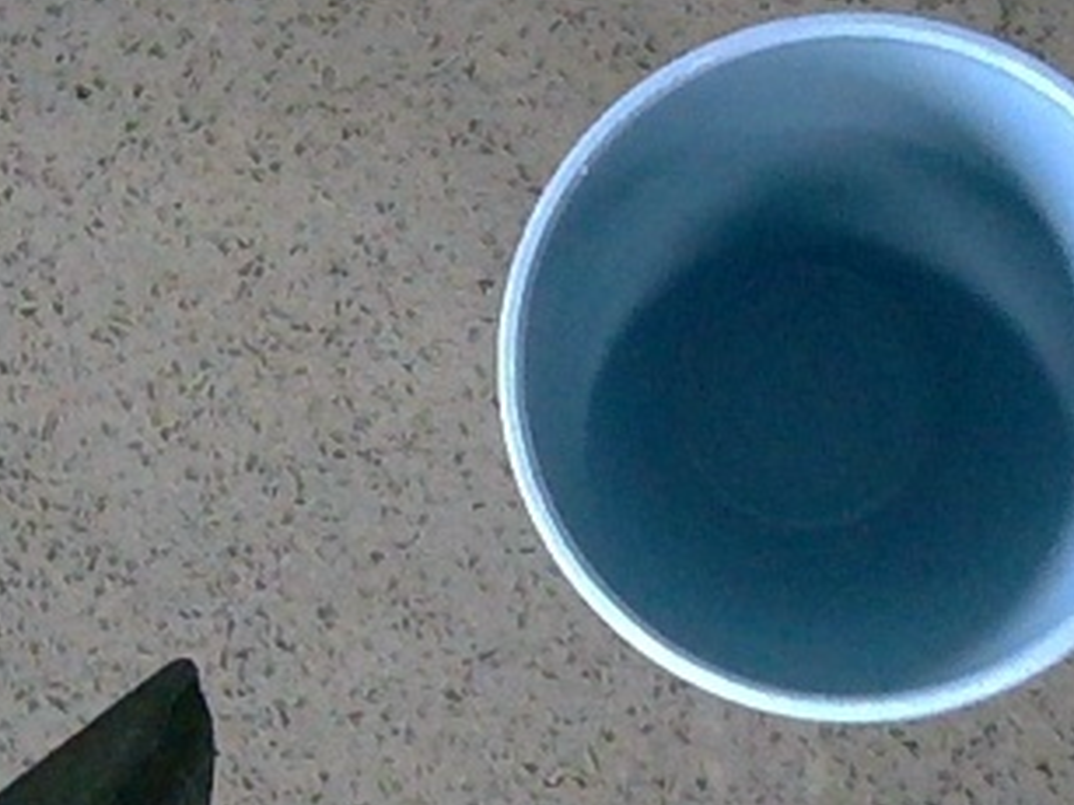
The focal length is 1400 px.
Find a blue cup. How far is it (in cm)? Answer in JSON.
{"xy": [858, 337], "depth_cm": 25.3}
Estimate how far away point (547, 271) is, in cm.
15.3
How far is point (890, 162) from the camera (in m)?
0.19
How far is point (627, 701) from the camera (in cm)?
25.3
